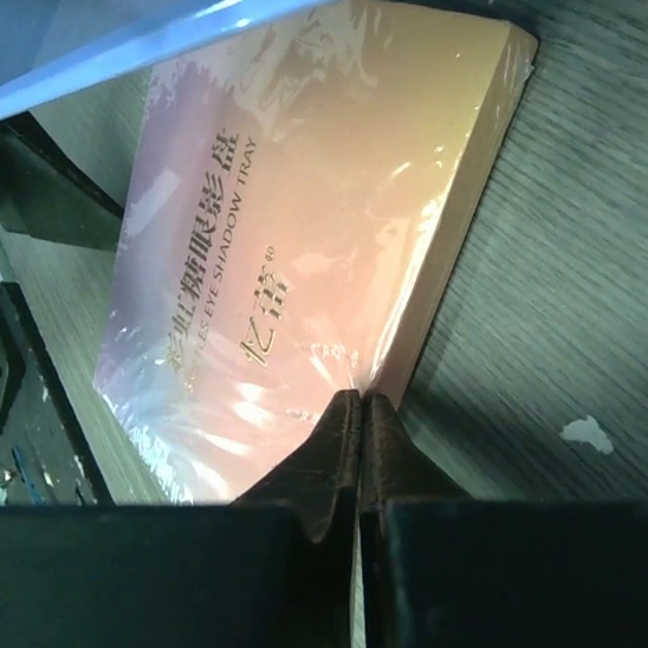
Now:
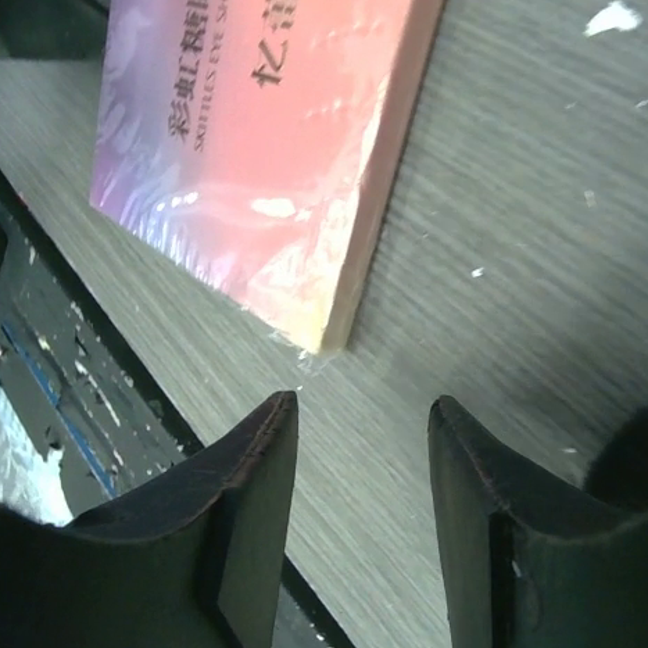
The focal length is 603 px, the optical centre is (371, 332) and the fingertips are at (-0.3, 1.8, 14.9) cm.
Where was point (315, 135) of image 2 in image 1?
[290, 426]
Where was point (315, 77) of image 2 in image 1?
[297, 376]
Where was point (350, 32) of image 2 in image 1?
[330, 351]
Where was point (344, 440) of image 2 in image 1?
out of view
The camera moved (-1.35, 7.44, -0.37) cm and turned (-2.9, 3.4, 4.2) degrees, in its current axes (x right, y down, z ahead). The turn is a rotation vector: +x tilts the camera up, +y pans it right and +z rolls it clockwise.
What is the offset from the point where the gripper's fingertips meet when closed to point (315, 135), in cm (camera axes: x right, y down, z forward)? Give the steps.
Same point in image 1: (290, 426)
Lens distortion: small
Without the rotation = (290, 426) rotated by (2.9, -3.4, -4.2) degrees = (260, 403)
Parallax in y = 403 − 135 = 268 px
Pixels from centre = 403 − 332 = 71 px
Depth = (focal length × move down − pixels from centre × move ahead) / parallax = (603 × 7.44 − 71 × (-0.37)) / 268 = (4486.32 − (-26.27)) / 268 = 4512.59 / 268 = 16.8 cm
Right of the camera = (x − centre x) × depth / focal length = (315 − 371) × 16.8 / 603 = -1.6 cm
Down from the camera = (y − centre y) × depth / focal length = (135 − 332) × 16.8 / 603 = -5.5 cm
From the fingertips = (right, down, depth) − fingertips = (-1.6, -5.5, 16.8) − (-0.3, 1.8, 14.9) = (-1.3, -7.3, 1.9) cm
If I closed now, would that point be between the fingertips? no
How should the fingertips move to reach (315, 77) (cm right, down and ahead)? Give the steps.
Same point in image 1: (297, 376)
Lens distortion: small
Without the rotation = (297, 376) rotated by (2.9, -3.4, -4.2) degrees = (263, 352)
Parallax in y = 352 − 77 = 275 px
Pixels from centre = 352 − 332 = 20 px
Depth = (focal length × move down − pixels from centre × move ahead) / parallax = (603 × 7.44 − 20 × (-0.37)) / 275 = (4486.32 − (-7.4)) / 275 = 4493.72 / 275 = 16.3 cm
Right of the camera = (x − centre x) × depth / focal length = (315 − 371) × 16.3 / 603 = -1.5 cm
Down from the camera = (y − centre y) × depth / focal length = (77 − 332) × 16.3 / 603 = -6.9 cm
From the fingertips = (right, down, depth) − fingertips = (-1.5, -6.9, 16.3) − (-0.3, 1.8, 14.9) = (-1.2, -8.7, 1.4) cm
If I closed now, would that point be between the fingertips? no
